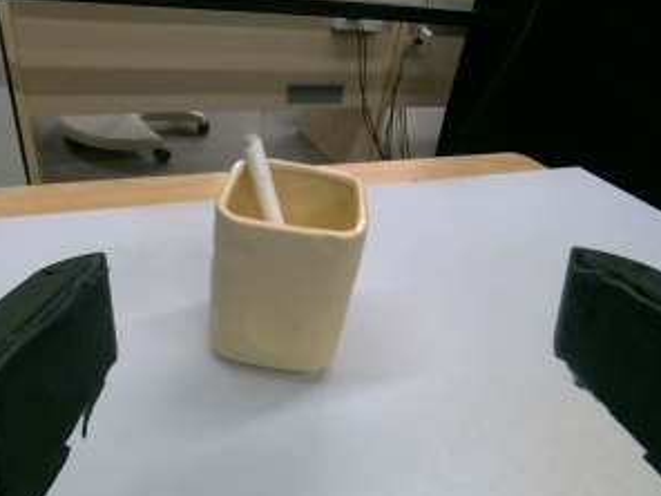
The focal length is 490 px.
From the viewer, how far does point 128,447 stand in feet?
0.813

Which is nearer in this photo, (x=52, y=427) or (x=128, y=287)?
(x=52, y=427)

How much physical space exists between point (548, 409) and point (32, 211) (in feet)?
1.486

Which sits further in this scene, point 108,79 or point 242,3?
point 108,79

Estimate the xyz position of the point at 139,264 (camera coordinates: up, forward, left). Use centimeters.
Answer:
(-1.3, 37.2, 15.1)

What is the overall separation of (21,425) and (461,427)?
283 millimetres

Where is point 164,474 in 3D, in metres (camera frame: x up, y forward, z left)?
(-0.116, 0.241, 0.085)

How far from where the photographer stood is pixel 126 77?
1313 mm

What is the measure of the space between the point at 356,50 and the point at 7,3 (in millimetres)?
1000

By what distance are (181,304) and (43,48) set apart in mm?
1181

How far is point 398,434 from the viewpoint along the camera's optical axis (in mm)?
290

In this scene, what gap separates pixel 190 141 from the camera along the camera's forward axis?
1.995 m

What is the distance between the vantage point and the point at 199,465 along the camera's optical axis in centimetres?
24.9

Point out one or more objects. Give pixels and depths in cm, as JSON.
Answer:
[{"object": "stick", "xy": [262, 179], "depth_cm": 28.9}, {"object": "cup", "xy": [289, 266], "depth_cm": 25.5}]

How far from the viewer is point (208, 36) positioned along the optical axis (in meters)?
1.358

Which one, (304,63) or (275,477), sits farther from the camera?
(304,63)

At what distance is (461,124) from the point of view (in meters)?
1.592

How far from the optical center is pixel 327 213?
1.053 feet
